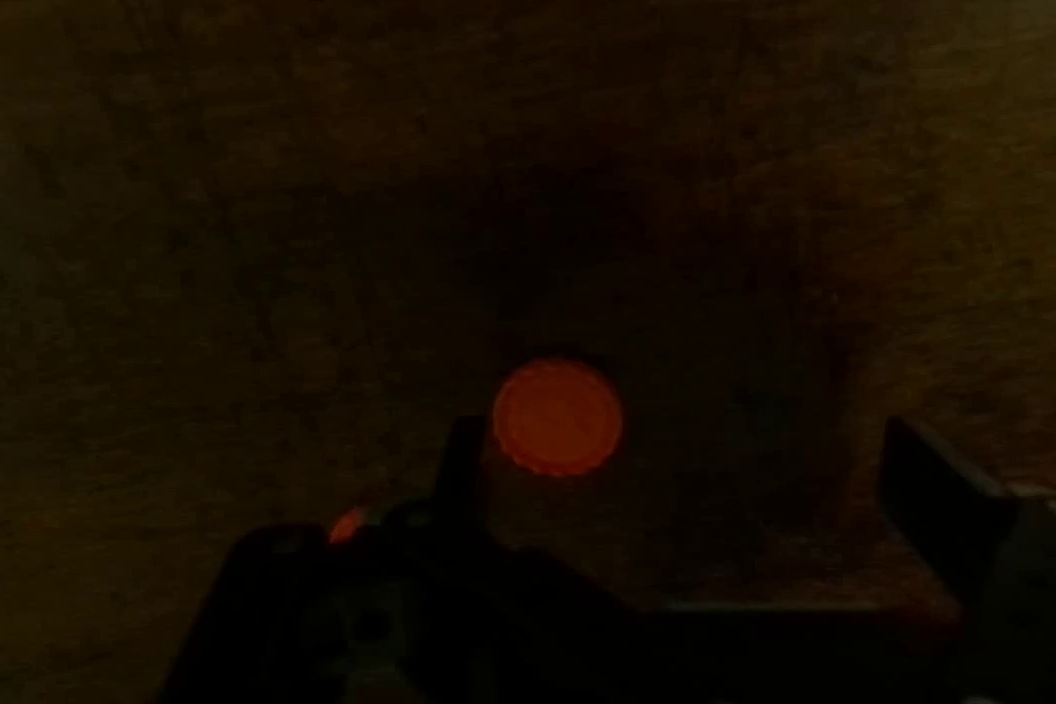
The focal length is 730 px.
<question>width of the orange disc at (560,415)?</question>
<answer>3 centimetres</answer>
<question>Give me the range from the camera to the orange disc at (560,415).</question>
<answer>17 centimetres</answer>
